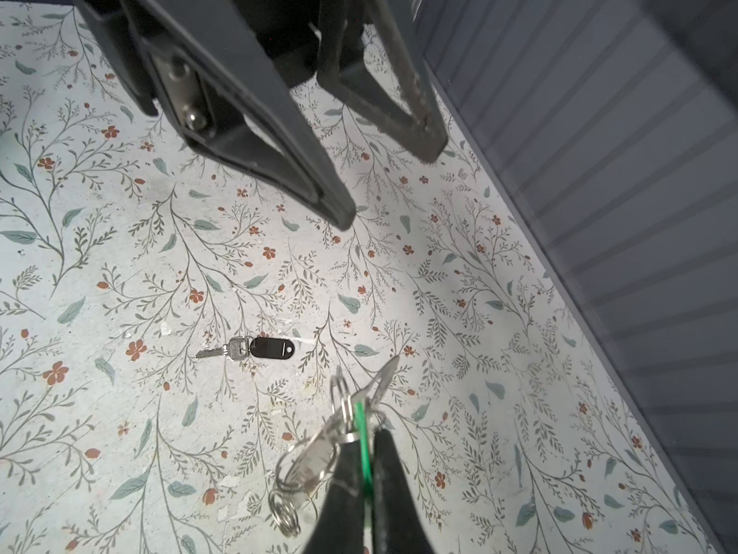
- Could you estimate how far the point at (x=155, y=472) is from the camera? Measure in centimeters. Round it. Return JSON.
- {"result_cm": 29}
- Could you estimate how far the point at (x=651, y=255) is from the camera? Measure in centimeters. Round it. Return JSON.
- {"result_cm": 44}
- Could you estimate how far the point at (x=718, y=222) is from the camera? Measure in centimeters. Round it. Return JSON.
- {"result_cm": 37}
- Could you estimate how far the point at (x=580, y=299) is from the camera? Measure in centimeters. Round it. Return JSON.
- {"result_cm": 54}
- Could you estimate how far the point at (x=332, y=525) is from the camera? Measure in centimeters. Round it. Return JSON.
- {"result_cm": 6}
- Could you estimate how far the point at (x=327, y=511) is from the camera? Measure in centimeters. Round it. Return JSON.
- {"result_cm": 6}
